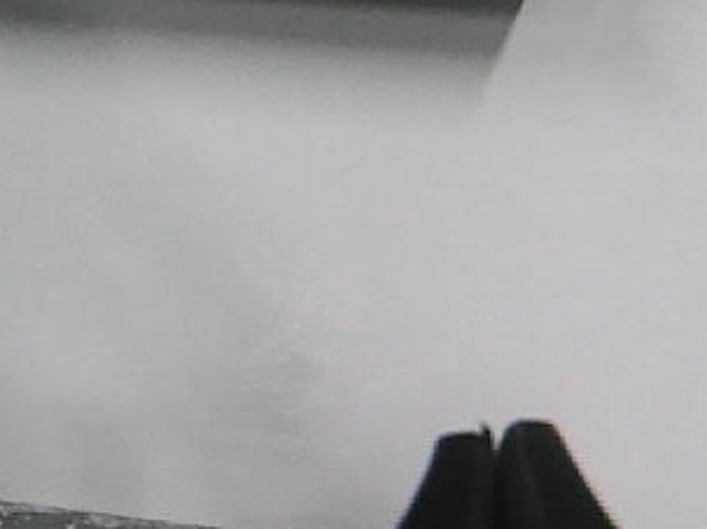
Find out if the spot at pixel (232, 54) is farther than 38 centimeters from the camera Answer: yep
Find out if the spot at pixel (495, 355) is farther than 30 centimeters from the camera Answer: yep
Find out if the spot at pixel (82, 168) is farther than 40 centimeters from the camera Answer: yep
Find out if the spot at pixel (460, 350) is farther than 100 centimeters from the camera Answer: nope
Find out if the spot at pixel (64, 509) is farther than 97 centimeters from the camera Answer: nope
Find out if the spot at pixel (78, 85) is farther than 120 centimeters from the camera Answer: nope
